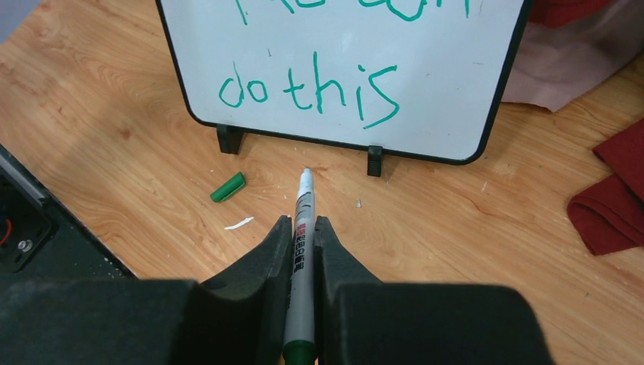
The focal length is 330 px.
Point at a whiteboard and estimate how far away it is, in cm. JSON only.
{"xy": [356, 72], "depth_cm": 26.7}
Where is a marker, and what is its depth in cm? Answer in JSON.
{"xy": [298, 351], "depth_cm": 8.1}
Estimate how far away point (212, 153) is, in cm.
37.7
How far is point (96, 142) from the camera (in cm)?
42.1
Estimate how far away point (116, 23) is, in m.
0.49
